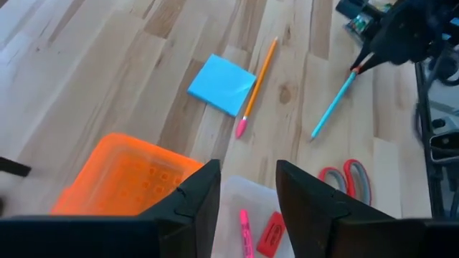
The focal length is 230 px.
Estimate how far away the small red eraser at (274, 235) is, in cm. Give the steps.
Real size ≈ 2.2 cm
Edge pixels: (264, 230), (281, 238)
Apparent size = sqrt((281 - 264)^2 + (238 - 230)^2) = 19 px
Depth = focal length * real size / apparent size = 230 * 2.2 / 19 = 26.6 cm
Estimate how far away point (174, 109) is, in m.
0.317
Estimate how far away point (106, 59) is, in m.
0.322
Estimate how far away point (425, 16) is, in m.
0.300
